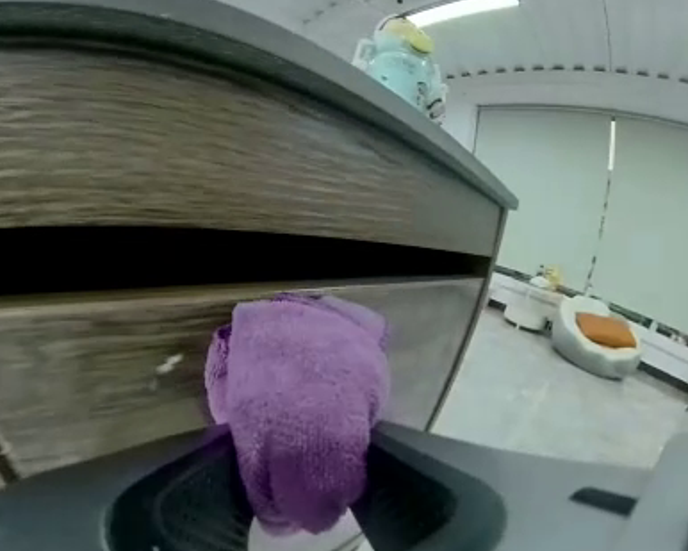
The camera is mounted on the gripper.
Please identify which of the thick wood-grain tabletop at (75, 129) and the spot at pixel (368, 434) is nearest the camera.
thick wood-grain tabletop at (75, 129)
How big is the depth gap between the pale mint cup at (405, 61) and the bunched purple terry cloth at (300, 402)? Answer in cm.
19.3
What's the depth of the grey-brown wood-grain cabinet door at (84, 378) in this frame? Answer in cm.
5.9
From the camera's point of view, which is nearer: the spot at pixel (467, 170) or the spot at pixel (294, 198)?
spot at pixel (294, 198)
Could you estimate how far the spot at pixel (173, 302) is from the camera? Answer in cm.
7.7
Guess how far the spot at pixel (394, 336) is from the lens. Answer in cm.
18.1
